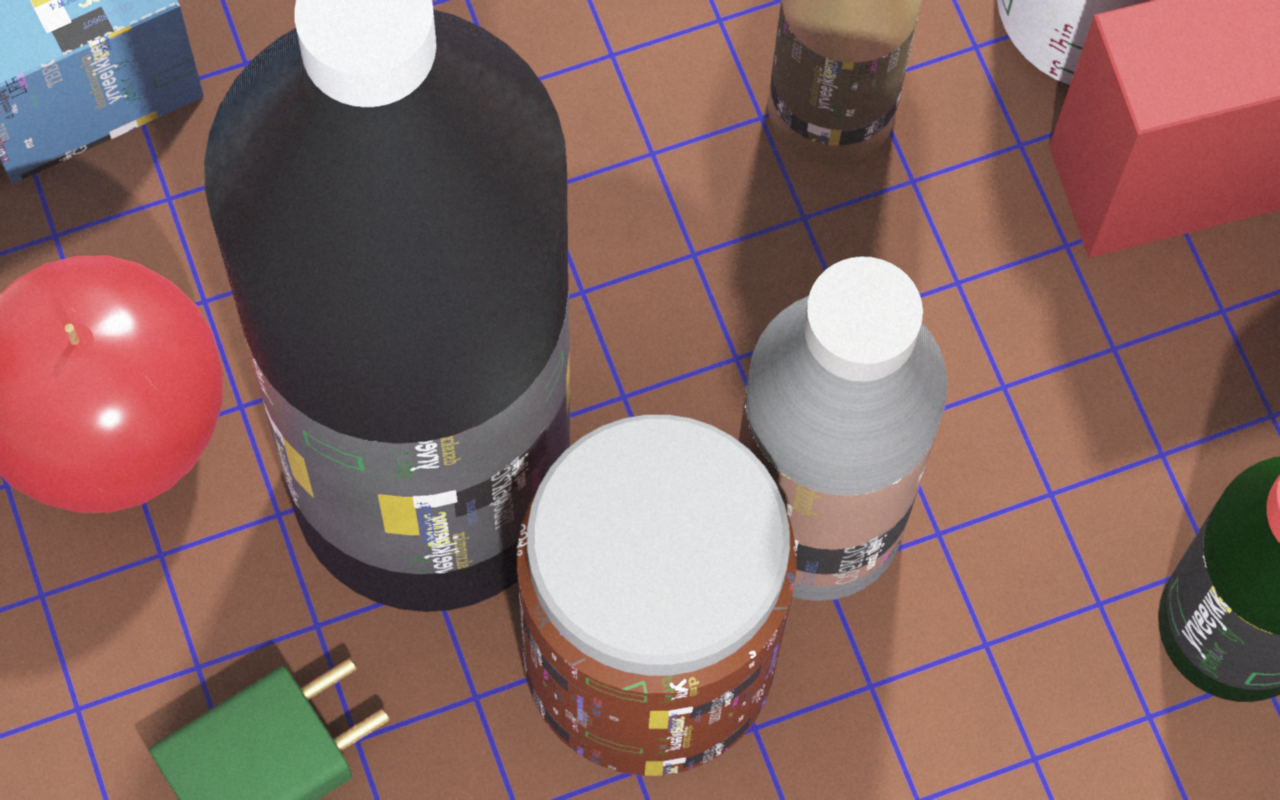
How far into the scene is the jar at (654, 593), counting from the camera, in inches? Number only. 31.6
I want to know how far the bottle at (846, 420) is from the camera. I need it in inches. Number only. 31.6
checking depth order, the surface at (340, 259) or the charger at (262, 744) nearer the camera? surface at (340, 259)
